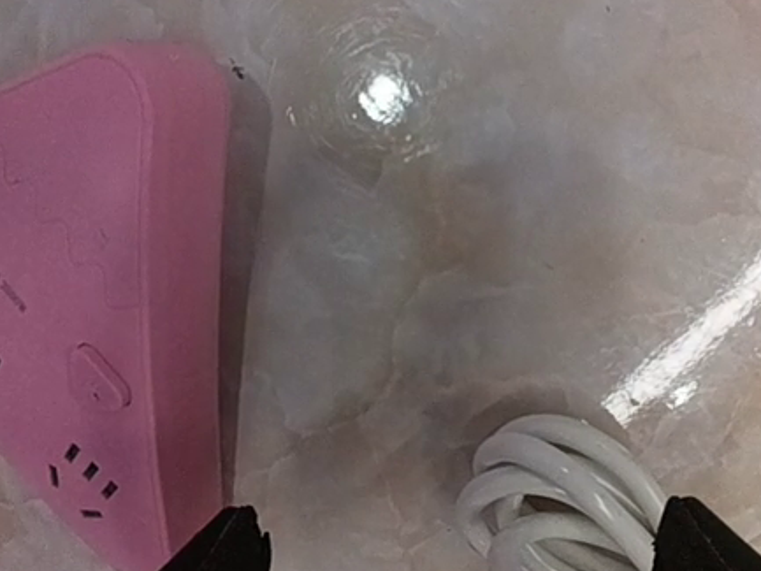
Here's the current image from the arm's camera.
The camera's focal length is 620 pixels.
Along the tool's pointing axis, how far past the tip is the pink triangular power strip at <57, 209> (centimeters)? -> 3.6 cm
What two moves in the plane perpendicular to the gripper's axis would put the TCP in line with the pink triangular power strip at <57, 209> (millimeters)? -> 80 mm to the left / 43 mm up
